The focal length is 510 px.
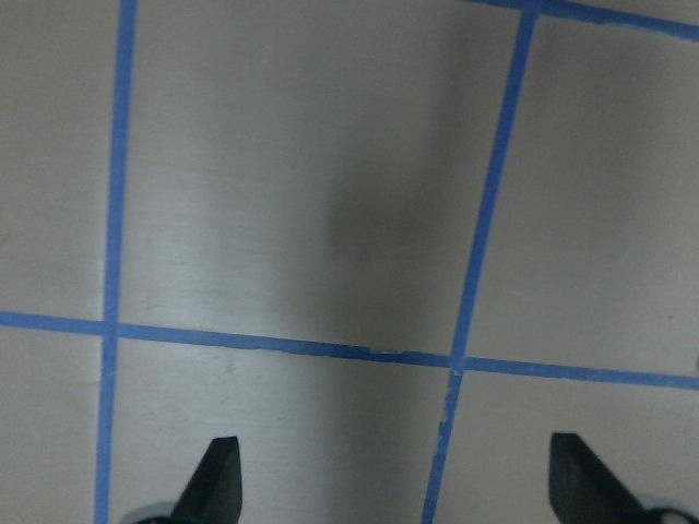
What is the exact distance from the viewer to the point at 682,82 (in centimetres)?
33.1

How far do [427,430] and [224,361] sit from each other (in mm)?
156

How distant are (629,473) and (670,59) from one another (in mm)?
304

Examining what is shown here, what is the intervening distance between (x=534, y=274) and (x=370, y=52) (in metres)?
0.184

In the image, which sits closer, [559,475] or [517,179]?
[559,475]

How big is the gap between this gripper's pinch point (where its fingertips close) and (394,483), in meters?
0.246

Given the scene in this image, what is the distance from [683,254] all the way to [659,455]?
160 mm

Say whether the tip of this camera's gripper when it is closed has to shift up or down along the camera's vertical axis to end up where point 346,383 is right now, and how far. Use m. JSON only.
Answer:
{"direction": "down", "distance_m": 0.028}

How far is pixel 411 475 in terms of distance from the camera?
0.380 metres

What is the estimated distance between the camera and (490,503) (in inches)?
15.39

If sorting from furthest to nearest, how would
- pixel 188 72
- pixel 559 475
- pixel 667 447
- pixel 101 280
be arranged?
pixel 667 447, pixel 101 280, pixel 188 72, pixel 559 475

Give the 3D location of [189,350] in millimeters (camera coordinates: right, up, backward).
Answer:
(-112, -60, -348)

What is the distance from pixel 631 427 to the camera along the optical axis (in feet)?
1.263

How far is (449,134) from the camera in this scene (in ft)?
1.076

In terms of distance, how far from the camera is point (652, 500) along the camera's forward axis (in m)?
0.401

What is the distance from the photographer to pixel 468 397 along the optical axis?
1.214 feet

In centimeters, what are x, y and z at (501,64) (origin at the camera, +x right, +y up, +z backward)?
(9.5, 12.6, -32.0)

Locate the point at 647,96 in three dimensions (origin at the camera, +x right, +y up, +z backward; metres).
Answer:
(0.193, 0.110, -0.331)

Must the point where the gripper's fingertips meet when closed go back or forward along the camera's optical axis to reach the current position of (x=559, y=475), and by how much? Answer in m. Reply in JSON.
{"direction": "back", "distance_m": 0.022}

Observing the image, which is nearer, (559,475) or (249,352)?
(559,475)

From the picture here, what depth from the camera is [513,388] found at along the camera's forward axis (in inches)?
14.60

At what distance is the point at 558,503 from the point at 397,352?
0.722 feet

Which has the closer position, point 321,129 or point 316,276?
point 321,129

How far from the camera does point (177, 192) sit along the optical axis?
12.77 inches

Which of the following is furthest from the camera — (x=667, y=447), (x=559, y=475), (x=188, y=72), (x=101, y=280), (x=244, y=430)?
(x=667, y=447)

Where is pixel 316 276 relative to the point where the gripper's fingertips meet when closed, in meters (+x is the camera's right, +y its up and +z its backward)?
(-0.037, 0.049, -0.182)

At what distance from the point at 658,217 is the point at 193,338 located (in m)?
0.331
